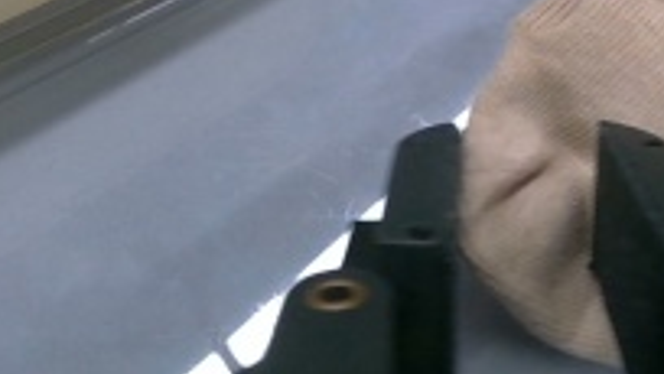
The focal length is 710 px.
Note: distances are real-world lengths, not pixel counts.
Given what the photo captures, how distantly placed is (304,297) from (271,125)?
6.9 cm

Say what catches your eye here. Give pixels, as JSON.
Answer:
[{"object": "clear shiny rectangular tray", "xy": [92, 177]}]

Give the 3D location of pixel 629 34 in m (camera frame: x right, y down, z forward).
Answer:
(0.042, -0.021, 0.093)

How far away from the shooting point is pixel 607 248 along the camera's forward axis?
8.4 centimetres

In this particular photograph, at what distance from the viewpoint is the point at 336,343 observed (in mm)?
64

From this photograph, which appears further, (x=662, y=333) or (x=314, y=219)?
(x=314, y=219)

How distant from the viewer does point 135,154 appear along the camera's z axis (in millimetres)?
133

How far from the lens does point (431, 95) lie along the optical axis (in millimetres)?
138

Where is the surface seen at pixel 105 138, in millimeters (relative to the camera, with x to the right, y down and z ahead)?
(-39, -9, 134)

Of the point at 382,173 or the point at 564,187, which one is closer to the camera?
the point at 564,187

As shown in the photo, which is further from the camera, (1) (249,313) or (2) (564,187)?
(1) (249,313)

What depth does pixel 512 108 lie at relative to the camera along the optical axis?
9.7 centimetres

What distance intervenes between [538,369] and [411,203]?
0.162 feet

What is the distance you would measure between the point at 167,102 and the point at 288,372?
0.086m

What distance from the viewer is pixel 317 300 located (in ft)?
0.230

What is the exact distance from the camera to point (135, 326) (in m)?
0.119

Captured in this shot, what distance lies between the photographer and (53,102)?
0.452 ft

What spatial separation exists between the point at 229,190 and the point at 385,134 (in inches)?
1.18
